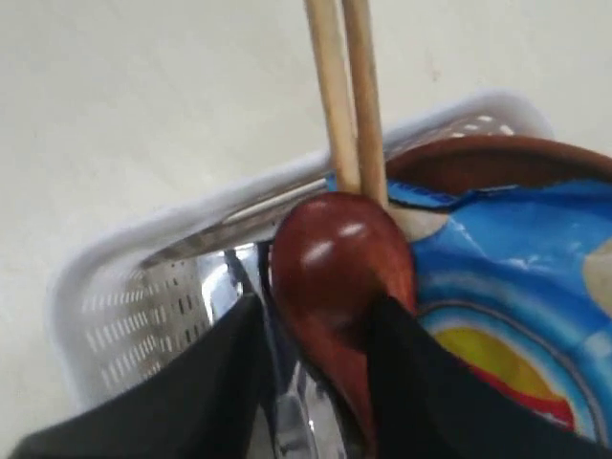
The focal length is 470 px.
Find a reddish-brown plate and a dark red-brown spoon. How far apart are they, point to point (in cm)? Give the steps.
Reddish-brown plate: pixel (497, 162), depth ≈ 13.0 cm
Dark red-brown spoon: pixel (340, 269), depth ≈ 11.7 cm
Difference across the image ≈ 5.2 cm
Depth difference = 13.0 − 11.7 = 1.3 cm
Straight-line distance = √(difference across the image² + depth difference²) = √(5.2² + 1.3²) = 5.4 cm
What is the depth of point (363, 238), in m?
0.118
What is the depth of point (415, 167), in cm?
14.1
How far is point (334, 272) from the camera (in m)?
0.117
